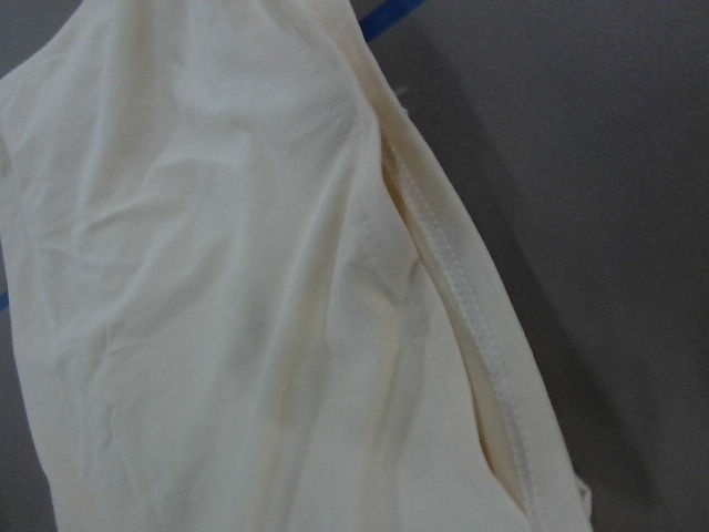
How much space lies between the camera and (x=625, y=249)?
0.164 meters

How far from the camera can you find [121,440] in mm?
273

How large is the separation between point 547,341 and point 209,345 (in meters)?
0.151

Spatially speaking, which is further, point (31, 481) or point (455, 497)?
point (31, 481)

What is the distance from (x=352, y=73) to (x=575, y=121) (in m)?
0.084

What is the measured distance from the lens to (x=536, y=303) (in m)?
0.179

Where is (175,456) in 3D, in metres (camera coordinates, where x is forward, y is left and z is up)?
(0.257, 0.090, -0.096)

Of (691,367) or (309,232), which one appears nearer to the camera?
(691,367)

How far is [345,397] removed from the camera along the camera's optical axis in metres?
0.205

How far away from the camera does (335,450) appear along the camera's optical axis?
0.207m

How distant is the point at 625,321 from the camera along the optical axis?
0.165 metres

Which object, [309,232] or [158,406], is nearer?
[309,232]

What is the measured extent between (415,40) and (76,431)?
27.1 centimetres

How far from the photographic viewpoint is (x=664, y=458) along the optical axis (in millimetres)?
161

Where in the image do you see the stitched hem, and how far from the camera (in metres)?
(465, 311), 0.188 metres

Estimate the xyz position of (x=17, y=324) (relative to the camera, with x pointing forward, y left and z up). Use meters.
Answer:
(0.327, 0.217, -0.038)

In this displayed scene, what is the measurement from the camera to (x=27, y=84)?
0.983 feet

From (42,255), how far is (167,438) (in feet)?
0.468
